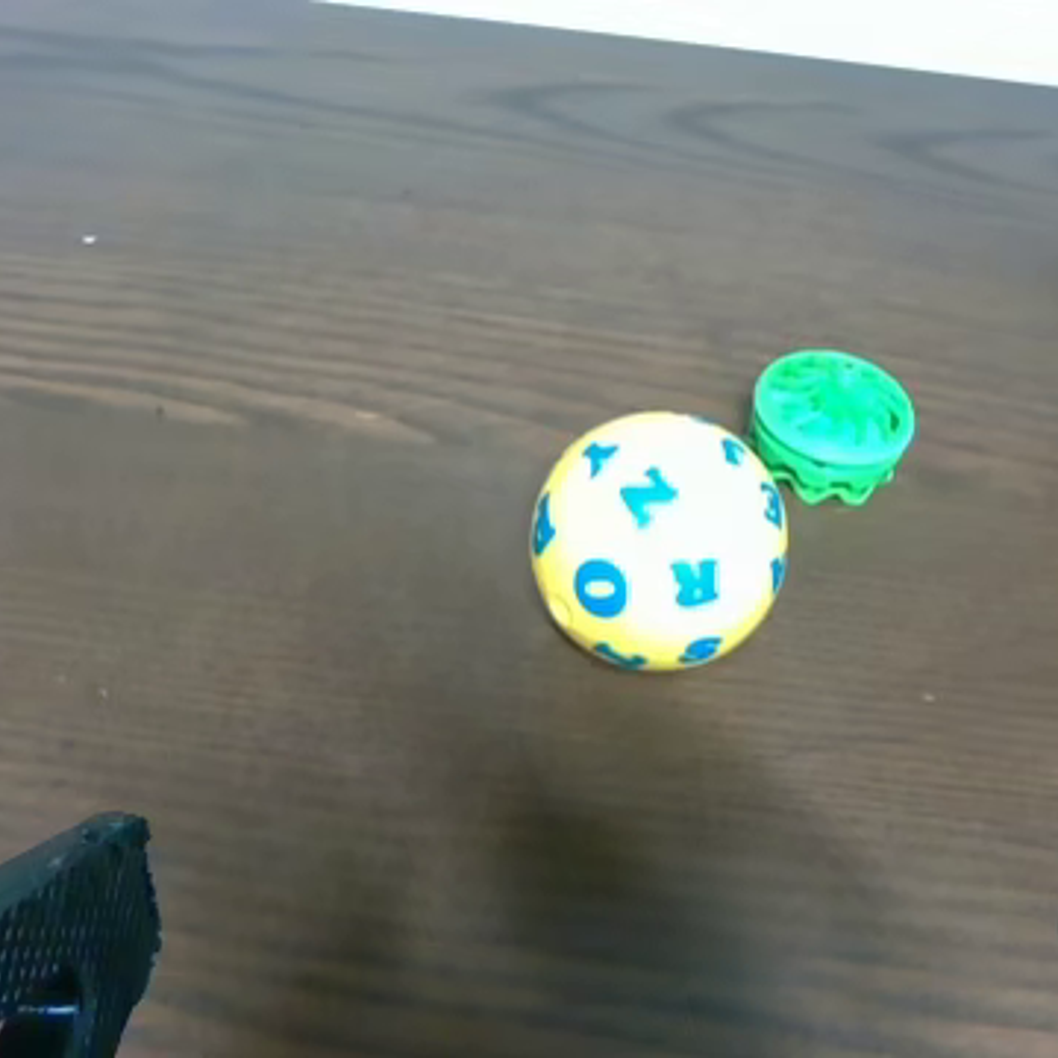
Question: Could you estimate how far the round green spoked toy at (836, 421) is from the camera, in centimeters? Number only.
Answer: 30.3

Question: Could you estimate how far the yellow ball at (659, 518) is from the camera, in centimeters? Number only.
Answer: 21.7

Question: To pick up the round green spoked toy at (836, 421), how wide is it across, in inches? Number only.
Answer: 2.0

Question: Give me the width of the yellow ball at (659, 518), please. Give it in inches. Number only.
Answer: 2.4

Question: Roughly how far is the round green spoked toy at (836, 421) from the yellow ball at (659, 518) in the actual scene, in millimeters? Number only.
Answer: 110

